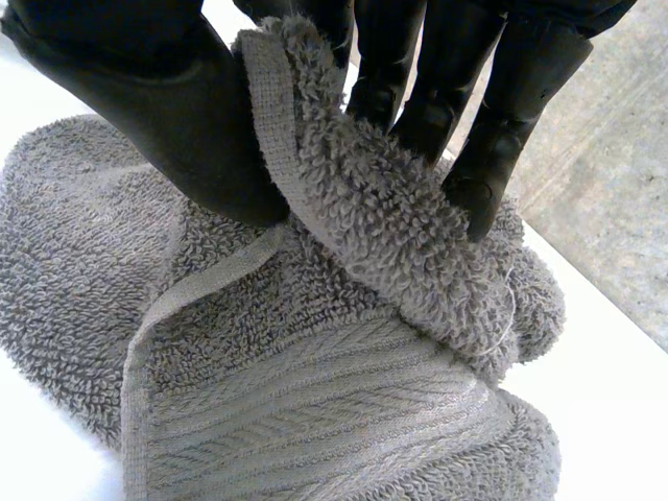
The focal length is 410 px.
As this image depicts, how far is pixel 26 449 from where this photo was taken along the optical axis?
234 mm

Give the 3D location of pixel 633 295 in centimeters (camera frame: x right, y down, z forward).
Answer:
(41.6, 6.7, 55.9)

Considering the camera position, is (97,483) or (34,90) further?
(34,90)

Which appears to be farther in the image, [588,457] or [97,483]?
[588,457]

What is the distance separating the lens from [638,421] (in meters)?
0.408

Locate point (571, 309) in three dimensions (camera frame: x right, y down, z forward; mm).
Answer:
(302, 78, 511)

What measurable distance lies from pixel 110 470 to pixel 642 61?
2.418 feet

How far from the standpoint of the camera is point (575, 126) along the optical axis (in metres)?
0.606

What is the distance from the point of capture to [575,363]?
1.425 ft

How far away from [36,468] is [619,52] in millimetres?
768

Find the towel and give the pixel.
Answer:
(344, 397)

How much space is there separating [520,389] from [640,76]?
469 mm

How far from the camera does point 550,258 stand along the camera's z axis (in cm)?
59.6

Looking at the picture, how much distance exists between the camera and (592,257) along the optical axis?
1.946 ft

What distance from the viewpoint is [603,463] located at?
0.358 metres

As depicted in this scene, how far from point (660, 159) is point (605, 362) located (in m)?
0.287

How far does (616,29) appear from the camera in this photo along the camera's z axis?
567 millimetres

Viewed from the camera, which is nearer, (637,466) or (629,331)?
(637,466)
